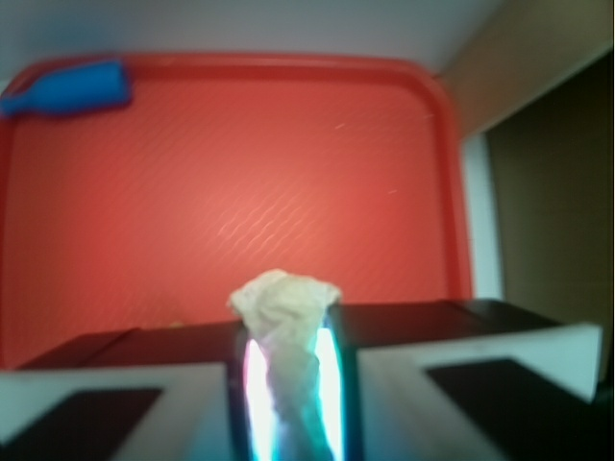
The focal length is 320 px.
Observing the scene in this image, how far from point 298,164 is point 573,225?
0.725ft

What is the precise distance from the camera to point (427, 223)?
0.28 meters

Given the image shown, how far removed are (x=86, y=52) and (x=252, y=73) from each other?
14.7 cm

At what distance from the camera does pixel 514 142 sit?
267 millimetres

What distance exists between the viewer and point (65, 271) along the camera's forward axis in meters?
0.24

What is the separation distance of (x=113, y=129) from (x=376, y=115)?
0.754ft

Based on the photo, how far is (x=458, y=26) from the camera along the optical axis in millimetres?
245

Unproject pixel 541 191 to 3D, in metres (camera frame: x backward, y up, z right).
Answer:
(-0.247, 0.036, 0.205)

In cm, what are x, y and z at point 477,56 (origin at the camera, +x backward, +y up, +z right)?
(-25.6, 15.3, 15.8)

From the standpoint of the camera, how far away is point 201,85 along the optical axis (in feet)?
0.90

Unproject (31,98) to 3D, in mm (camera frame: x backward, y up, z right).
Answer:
(-247, 116, -221)

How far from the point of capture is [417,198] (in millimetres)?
278

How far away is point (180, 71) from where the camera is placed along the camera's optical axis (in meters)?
0.27

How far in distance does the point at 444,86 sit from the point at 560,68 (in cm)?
10.8

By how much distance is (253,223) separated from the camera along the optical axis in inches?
10.33

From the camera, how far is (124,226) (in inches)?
9.96

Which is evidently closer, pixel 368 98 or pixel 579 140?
pixel 579 140

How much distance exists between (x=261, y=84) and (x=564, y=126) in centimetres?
24.6

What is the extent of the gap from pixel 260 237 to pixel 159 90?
157mm
